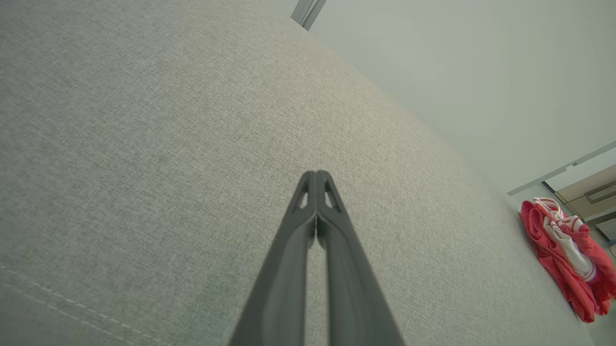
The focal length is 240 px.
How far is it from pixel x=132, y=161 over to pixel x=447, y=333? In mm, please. 294 millimeters.
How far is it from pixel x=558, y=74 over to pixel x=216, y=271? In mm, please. 890 millimeters.
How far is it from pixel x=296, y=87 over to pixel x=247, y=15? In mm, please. 134 millimeters.
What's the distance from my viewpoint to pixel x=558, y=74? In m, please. 0.575 meters.
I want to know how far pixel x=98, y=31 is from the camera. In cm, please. 17.6 centimeters.
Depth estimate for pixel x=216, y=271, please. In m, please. 0.148 meters.
